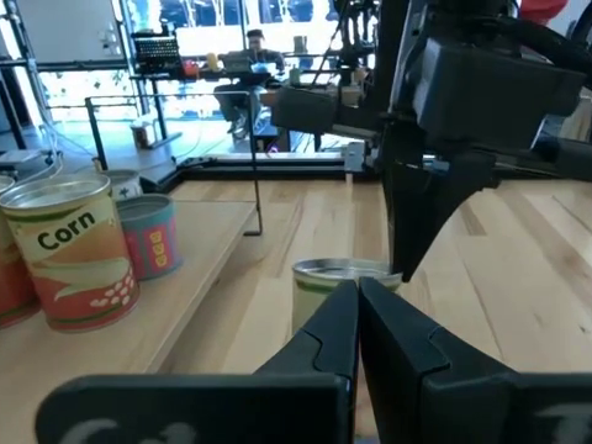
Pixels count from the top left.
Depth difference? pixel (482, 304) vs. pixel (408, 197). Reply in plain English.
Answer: Taking pixel (408, 197) as the reference, pixel (482, 304) is farther away by 139 mm.
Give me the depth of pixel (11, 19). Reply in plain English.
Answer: The distance between the lens and pixel (11, 19) is 3468 mm.
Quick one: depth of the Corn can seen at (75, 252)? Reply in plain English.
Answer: The Corn can seen at (75, 252) has a depth from the camera of 277 mm.
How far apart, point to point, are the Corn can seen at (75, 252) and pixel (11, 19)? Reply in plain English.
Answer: The straight-line distance between the Corn can seen at (75, 252) and pixel (11, 19) is 4253 mm.
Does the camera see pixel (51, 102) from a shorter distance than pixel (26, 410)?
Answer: No
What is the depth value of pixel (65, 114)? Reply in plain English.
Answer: Pixel (65, 114) appears at a camera distance of 3723 mm.
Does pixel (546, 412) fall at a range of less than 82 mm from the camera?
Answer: Yes
